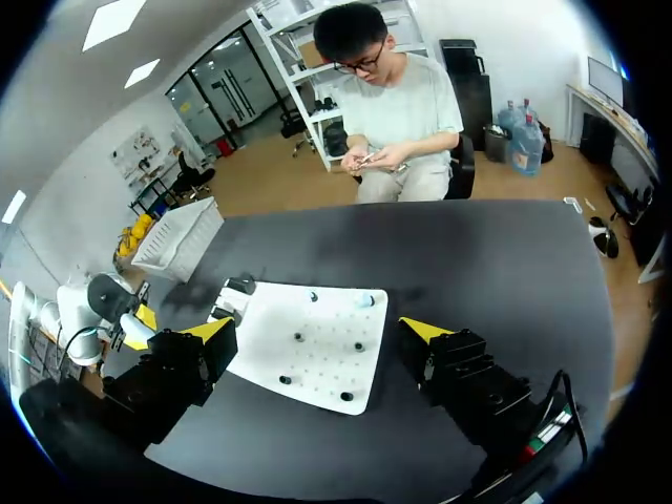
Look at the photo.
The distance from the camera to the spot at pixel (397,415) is 6.8 inches.
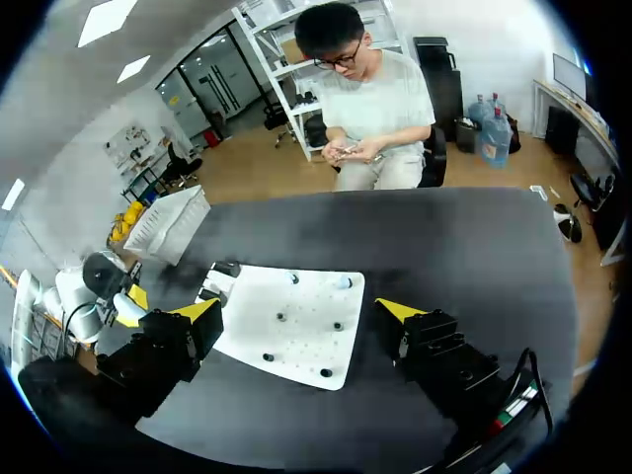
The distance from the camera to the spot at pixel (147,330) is 2.4 inches.
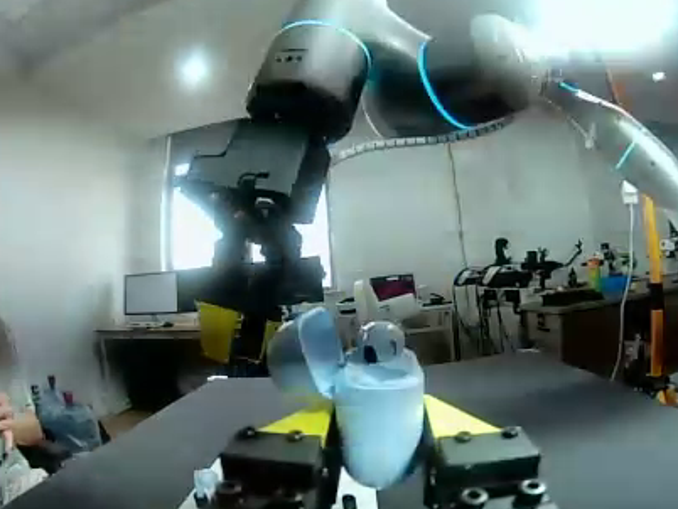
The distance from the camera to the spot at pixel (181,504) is 8.9 inches.
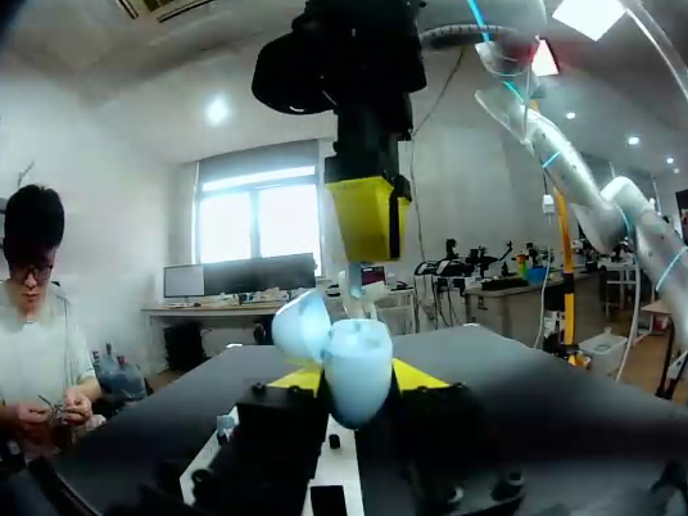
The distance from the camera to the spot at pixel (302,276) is 97.2 inches.
